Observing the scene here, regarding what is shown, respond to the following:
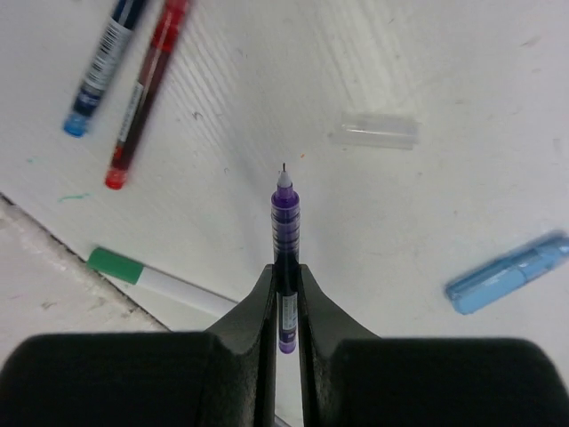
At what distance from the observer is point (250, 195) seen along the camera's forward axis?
0.640 ft

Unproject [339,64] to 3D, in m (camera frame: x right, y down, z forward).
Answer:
(0.022, -0.071, 0.160)

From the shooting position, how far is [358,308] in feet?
0.835

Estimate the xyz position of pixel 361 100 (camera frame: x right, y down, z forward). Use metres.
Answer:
(0.034, -0.057, 0.170)

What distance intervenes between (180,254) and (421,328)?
0.192 meters

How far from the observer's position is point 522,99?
0.576 feet

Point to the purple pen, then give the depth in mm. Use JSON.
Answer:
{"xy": [284, 223], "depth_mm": 116}

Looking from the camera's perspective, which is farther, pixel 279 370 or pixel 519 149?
pixel 279 370

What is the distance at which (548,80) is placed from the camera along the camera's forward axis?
171 millimetres

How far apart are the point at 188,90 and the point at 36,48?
6.4 centimetres

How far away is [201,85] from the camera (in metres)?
0.161

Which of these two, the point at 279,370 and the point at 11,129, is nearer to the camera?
the point at 11,129

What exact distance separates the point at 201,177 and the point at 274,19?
0.277 feet

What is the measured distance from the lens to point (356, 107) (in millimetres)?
172

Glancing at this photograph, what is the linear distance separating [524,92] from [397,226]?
9.5 cm

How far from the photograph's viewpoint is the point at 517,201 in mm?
211

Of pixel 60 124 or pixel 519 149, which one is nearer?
pixel 60 124

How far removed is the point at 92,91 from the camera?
0.153 metres
